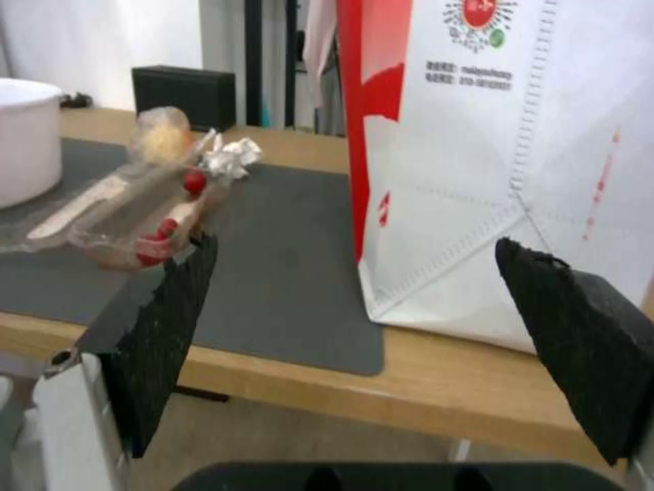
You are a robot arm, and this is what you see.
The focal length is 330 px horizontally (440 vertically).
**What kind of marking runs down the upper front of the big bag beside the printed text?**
A line of stitch-like marks

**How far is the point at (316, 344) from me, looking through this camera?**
27.1 centimetres

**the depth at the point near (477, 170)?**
24.8 centimetres

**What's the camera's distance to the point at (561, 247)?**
24.9 centimetres

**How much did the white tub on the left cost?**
I can't tell the tub's price from a photo.

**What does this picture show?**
A gripper's two dark jaws are in front of a wooden table holding a large white and red bag, a clear plastic container with red items, a white tub and a dark mat.

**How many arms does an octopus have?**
Eight

